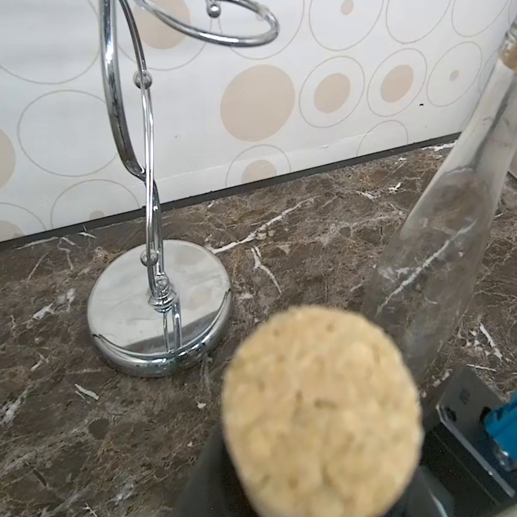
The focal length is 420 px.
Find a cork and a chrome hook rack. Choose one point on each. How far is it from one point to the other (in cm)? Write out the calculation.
Cork: at (319, 390), depth ≈ 5.6 cm
Chrome hook rack: at (158, 326), depth ≈ 40.2 cm
Offset in the image plane ≈ 16.3 cm
Depth offset = 40.2 - 5.6 = 34.6 cm
Distance = √(offset in the image plane² + depth offset²) = √(16.3² + 34.6²) = 38.2 cm
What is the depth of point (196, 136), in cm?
53.9
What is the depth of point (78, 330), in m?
0.413
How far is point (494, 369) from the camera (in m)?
0.430
